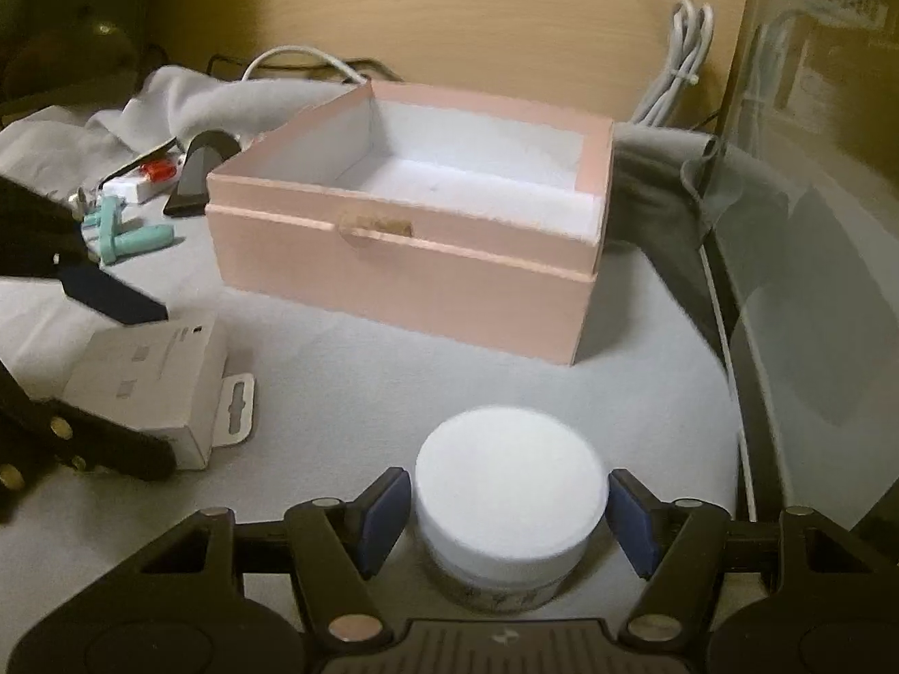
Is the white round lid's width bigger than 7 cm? no
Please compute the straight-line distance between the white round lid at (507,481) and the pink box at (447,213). 12.3 cm
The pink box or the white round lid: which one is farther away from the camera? the pink box
